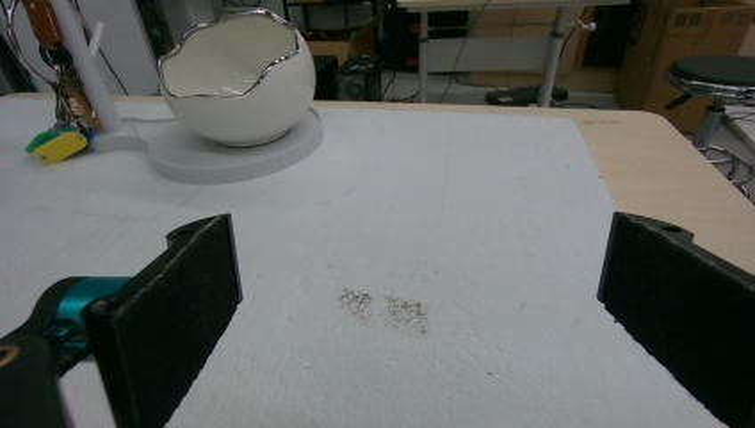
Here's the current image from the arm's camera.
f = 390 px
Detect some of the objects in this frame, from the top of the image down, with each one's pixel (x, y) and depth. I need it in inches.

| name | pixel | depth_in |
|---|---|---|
| cardboard box | [663, 32] | 64.5 |
| cardboard box | [337, 49] | 94.3 |
| white ceramic bowl | [239, 79] | 15.5 |
| black stool | [722, 79] | 41.8 |
| black speaker | [358, 79] | 67.3 |
| round white base | [177, 152] | 14.0 |

